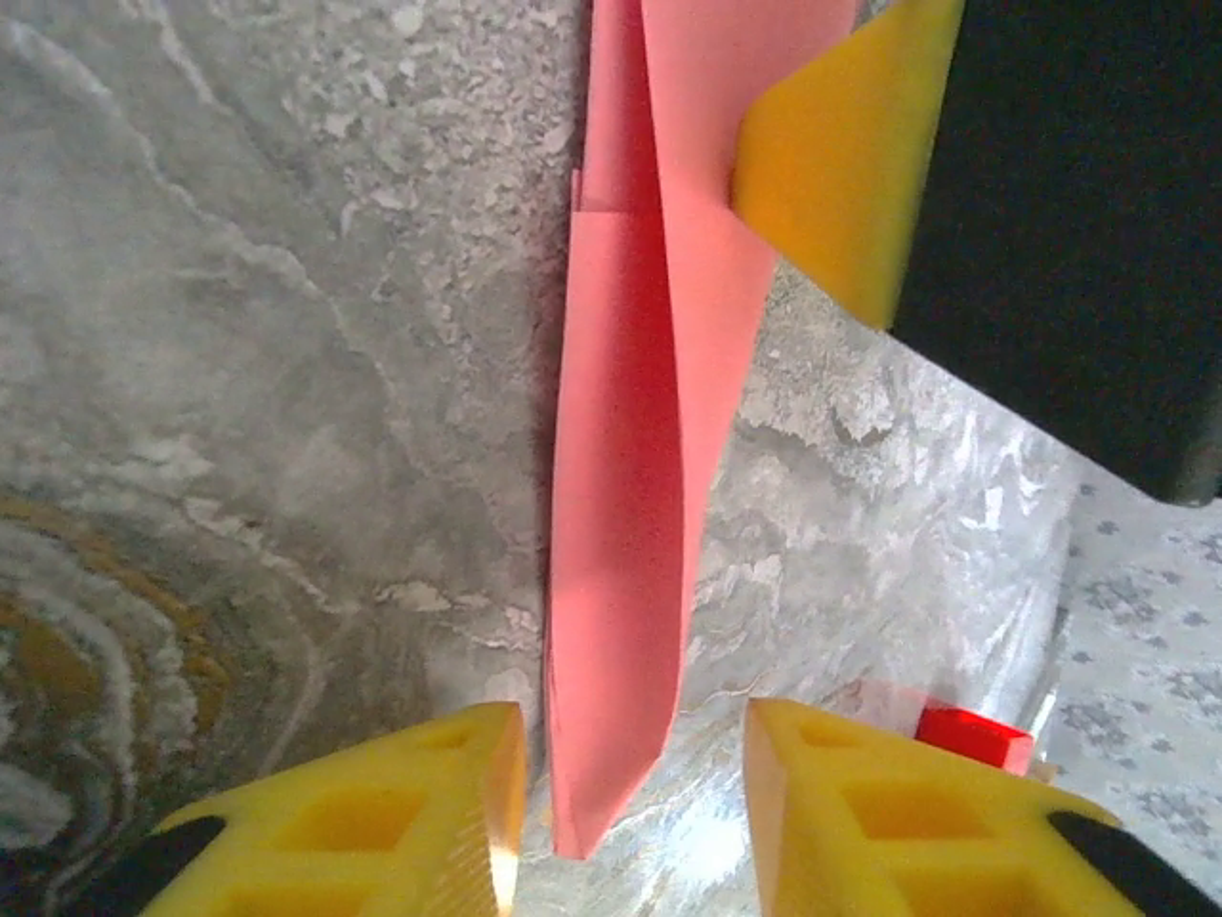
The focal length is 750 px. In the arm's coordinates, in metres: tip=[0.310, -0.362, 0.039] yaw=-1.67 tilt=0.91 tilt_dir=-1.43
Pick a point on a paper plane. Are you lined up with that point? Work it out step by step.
Paper plane: at (621, 537)
Going straight down, the gripper lands at: (514, 684)
Error right in the image ≈ 0.016 m
Error up in the image ≈ 0.019 m
Image right, in the arm's axes = (cos(yaw), sin(yaw)) = (cos(-1.67), sin(-1.67)) = (-0.099, -0.995)
Image up, in the arm's axes = (-sin(yaw), cos(yaw)) = (0.995, -0.099)
Move = error right × image right + error up × image up = 0.016 × (-0.099, -0.995) + 0.019 × (0.995, -0.099) = (0.017, -0.018) m
Goal = tip + move = (0.310, -0.362) + (0.017, -0.018) = (0.327, -0.380) m
Length of the move = √(0.017² + (-0.018)²) = 0.025 m
Lined up (within 0.02 m)? 0.025 ≥ 0.02, so no
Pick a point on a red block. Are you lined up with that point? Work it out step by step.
Red block: at (974, 736)
Going straight down, the gripper lands at: (514, 684)
Error right in the image ≈ 0.209 m
Error up in the image ≈ -0.115 m
Image right, in the arm's axes = (cos(yaw), sin(yaw)) = (cos(-1.67), sin(-1.67)) = (-0.099, -0.995)
Image up, in the arm's axes = (-sin(yaw), cos(yaw)) = (0.995, -0.099)
Move = error right × image right + error up × image up = 0.209 × (-0.099, -0.995) + (-0.115) × (0.995, -0.099) = (-0.135, -0.197) m
Goal = tip + move = (0.310, -0.362) + (-0.135, -0.197) = (0.175, -0.559) m
Length of the move = √((-0.135)² + (-0.197)²) = 0.239 m
Lined up (within 0.02 m)? 0.239 ≥ 0.02, so no
